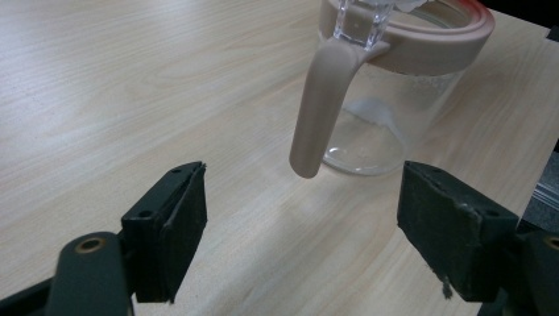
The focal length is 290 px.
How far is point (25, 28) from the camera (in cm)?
26.3
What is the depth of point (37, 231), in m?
0.141
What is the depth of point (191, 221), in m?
0.083
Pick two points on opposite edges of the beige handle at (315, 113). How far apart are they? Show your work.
Real span ≈ 6.1 cm
Edges: (290, 158), (355, 44)
Apparent span = √((355 − 290)² + (158 − 44)²) = 131 px
